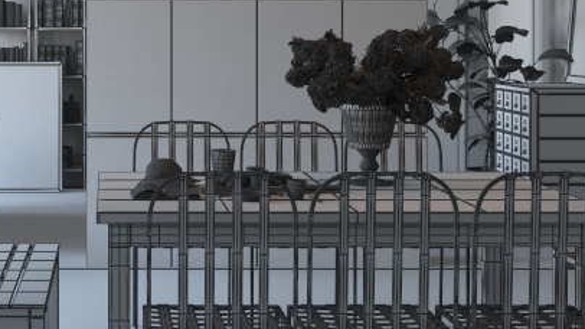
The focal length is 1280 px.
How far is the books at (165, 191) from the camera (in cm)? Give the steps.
Endpoints: (130, 190), (205, 186)
Physical size ≈ 36.6 cm
Apparent size = √((205 − 130)² + (190 − 186)²) = 75 px
Depth = focal length × physical size / apparent size = 1280 × 36.6 / 75 = 624.6 cm
